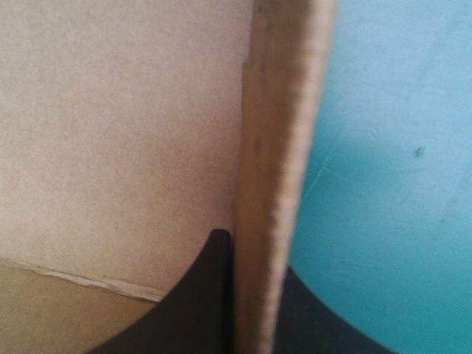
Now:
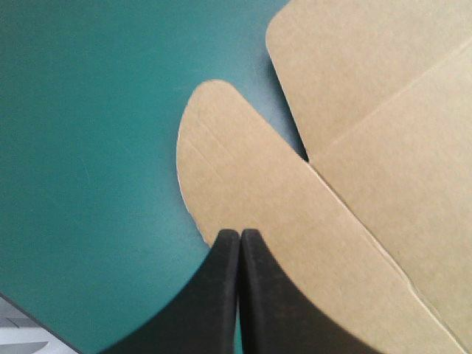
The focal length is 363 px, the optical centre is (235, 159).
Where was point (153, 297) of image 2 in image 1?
out of view
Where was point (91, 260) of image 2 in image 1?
out of view
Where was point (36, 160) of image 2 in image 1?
out of view
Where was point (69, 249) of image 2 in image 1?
out of view
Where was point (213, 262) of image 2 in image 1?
on the gripper
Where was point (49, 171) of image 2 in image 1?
out of view
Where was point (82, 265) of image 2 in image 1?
out of view
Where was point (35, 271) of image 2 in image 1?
out of view
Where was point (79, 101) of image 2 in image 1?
out of view
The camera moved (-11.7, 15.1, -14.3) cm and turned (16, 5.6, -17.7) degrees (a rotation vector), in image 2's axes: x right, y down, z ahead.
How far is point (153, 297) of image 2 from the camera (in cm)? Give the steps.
In image 1: out of view, so can't triangulate
Depth by eye ≈ 28.3 cm
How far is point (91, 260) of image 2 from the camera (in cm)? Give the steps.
In image 1: out of view, so can't triangulate
Depth by eye ≈ 28.8 cm
